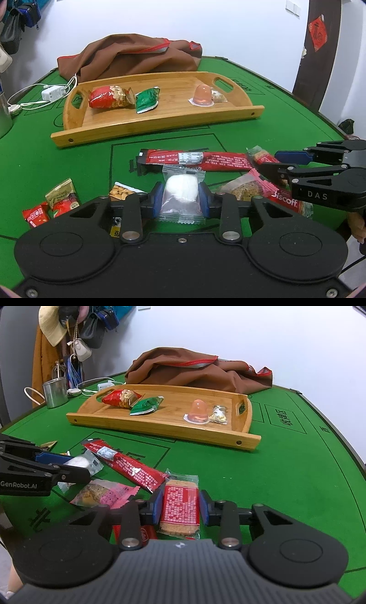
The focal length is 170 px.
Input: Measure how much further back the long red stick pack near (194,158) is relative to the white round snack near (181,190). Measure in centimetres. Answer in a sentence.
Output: Subtracting the depth of the white round snack near (181,190) from that of the long red stick pack near (194,158) gives 5.0 centimeters.
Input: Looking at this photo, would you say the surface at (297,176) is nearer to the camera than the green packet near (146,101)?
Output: yes
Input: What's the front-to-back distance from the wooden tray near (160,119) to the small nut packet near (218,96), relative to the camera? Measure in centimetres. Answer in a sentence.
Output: The camera's distance to the small nut packet near (218,96) is greater than its distance to the wooden tray near (160,119) by 9.6 centimeters.
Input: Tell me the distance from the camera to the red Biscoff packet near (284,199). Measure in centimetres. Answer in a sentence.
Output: The distance from the camera to the red Biscoff packet near (284,199) is 15.1 centimeters.
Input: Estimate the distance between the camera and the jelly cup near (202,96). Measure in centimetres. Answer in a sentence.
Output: The depth at the jelly cup near (202,96) is 32.3 centimeters.
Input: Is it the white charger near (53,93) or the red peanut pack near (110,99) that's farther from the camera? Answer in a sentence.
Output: Of the two, the white charger near (53,93) and the red peanut pack near (110,99), the farther is the white charger.
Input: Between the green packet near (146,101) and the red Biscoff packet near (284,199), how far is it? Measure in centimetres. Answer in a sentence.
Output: Measured in 3D, the distance from the red Biscoff packet near (284,199) to the green packet near (146,101) is 25.7 centimeters.
